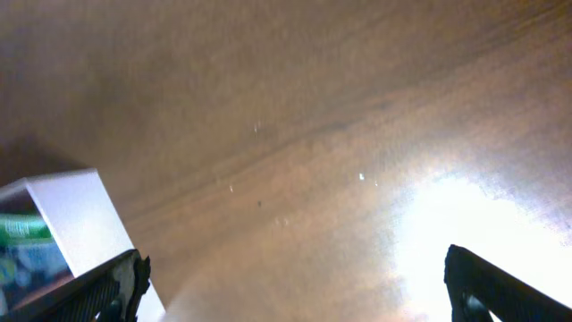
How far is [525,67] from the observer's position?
32.3 centimetres

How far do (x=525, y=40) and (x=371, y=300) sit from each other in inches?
13.58

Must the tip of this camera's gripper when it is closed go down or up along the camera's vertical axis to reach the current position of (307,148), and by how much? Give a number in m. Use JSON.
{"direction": "up", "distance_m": 0.049}

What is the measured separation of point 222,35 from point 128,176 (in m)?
0.197

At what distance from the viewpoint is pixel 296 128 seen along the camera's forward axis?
33.2cm

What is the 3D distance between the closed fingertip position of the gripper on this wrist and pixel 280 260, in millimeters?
264

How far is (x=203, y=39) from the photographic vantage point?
0.328 metres

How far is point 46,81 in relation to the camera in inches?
13.17

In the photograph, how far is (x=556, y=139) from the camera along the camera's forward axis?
1.077ft

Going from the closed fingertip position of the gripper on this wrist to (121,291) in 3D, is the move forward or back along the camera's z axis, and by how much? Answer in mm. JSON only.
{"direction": "back", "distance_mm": 20}

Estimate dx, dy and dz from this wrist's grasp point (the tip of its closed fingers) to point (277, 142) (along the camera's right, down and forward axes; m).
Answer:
(-0.007, -0.055, 0.239)

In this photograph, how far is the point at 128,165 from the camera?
339 millimetres

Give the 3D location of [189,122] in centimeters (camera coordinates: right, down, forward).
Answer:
(-10.9, -4.4, 33.4)

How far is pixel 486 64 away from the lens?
0.324m

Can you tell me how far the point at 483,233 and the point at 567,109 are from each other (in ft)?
0.549

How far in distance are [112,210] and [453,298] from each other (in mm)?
355

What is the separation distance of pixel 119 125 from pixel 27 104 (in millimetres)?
112

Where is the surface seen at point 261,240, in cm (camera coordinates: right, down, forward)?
(-2.6, 9.4, 34.3)

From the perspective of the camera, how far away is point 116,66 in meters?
0.332

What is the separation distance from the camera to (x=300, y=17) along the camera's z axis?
32.4 cm

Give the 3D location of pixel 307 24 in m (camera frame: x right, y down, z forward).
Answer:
(0.027, -0.152, 0.324)

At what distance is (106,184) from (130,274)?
12.21 inches
